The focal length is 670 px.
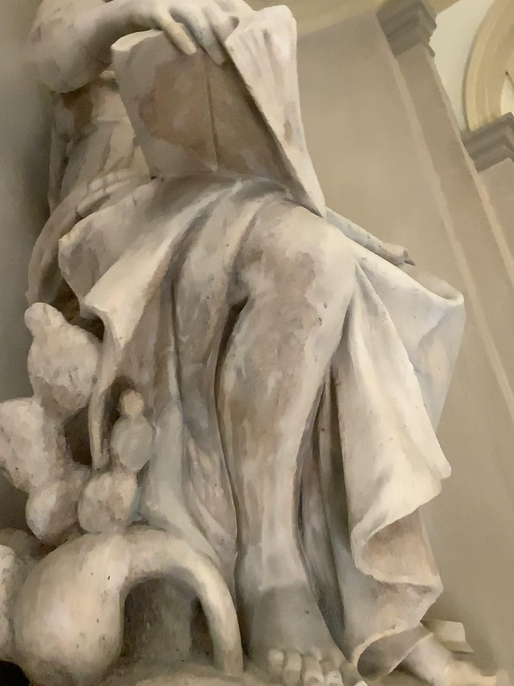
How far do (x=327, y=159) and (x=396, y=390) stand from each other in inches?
102

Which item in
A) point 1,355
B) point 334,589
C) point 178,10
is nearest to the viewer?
point 178,10

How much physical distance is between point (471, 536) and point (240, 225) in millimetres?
2033

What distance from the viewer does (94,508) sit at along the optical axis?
1463mm

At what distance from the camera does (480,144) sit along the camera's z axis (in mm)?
3790

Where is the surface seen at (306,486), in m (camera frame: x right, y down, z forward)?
(0.12, 0.36, 1.68)

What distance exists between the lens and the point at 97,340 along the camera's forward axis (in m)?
1.47

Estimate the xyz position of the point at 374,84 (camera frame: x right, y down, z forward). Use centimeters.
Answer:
(70, -154, 393)

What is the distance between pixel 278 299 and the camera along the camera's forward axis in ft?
4.71

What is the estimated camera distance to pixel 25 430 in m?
1.49

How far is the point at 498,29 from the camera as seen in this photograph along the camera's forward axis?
158 inches

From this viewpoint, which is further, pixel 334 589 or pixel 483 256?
pixel 483 256

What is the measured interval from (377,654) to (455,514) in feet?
4.81

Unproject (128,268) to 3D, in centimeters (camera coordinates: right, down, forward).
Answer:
(-28, -16, 144)

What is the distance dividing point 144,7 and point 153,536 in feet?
3.97

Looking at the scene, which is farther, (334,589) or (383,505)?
(334,589)

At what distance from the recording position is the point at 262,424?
1495 millimetres

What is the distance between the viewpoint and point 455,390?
3.12 metres

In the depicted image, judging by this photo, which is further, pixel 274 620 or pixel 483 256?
pixel 483 256

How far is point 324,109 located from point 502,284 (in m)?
1.48

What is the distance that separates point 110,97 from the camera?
221 cm

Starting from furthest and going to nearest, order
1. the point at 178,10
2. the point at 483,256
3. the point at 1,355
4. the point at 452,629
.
the point at 483,256 → the point at 1,355 → the point at 452,629 → the point at 178,10

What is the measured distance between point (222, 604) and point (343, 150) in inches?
116
